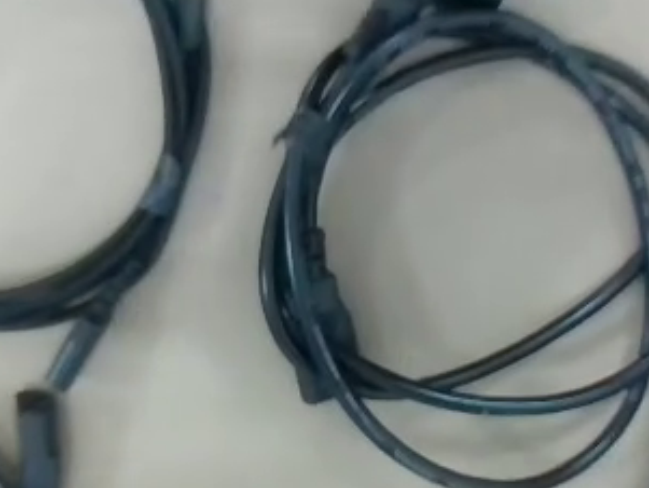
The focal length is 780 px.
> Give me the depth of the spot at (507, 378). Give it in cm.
28.4 centimeters
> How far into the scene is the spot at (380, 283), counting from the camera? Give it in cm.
28.2 centimeters
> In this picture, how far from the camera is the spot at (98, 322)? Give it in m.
0.271 meters
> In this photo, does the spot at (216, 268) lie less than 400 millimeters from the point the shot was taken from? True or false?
true
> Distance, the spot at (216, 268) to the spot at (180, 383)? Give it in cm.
4.6 centimeters
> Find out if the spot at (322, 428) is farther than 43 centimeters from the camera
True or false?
false
